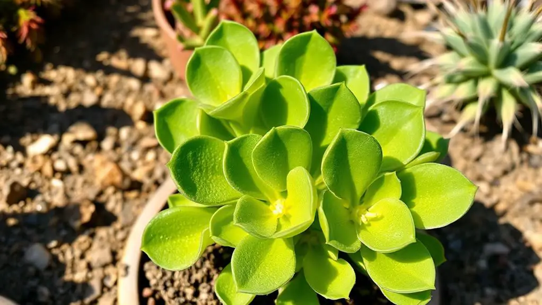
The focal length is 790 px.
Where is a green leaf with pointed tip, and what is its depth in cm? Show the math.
Position in the image: (330, 118)
Edges: (313, 171), (343, 83)
Size in pixels = √((343 − 313)² + (171 − 83)²) = 93 px
Real size ≈ 4.0 cm
Distance from the camera = focal length × real size / size in pixels = 790 × 4.0 / 93 = 34.0 cm
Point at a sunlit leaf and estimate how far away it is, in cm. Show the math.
Position in the image: (436, 194)
Edges: (401, 184), (471, 204)
Size in pixels = √((471 − 401)² + (204 − 184)²) = 73 px
Real size ≈ 3.1 cm
Distance from the camera = focal length × real size / size in pixels = 790 × 3.1 / 73 = 33.5 cm
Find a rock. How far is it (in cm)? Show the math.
Position in the image: (107, 172)
Edges: (94, 156), (121, 187)
Size in pixels = √((121 − 94)² + (187 − 156)²) = 41 px
Real size ≈ 2.5 cm
Distance from the camera = focal length × real size / size in pixels = 790 × 2.5 / 41 = 48.2 cm
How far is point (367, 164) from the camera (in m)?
0.32
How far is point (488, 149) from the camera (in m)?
0.53
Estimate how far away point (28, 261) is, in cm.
44.3
